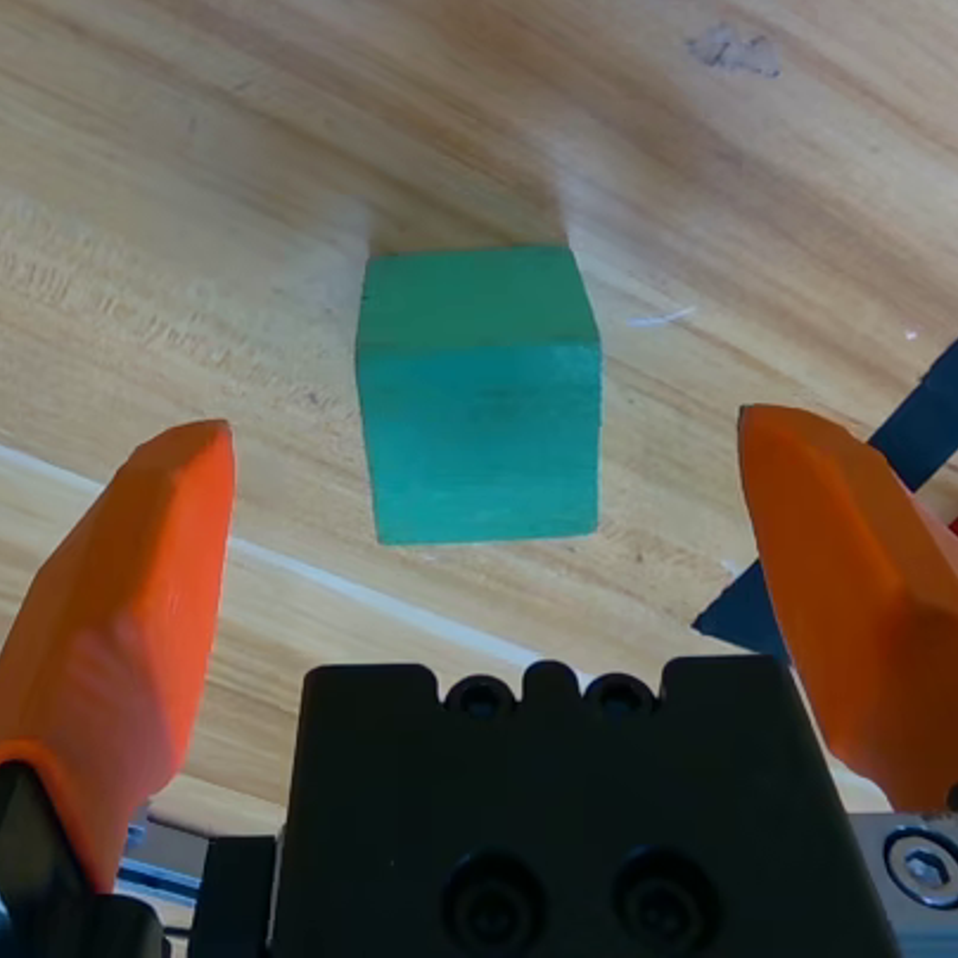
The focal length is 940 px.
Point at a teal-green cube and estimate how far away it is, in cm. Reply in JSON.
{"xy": [475, 340], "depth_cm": 15.3}
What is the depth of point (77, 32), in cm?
16.2
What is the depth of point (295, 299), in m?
0.190
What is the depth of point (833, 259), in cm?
18.4
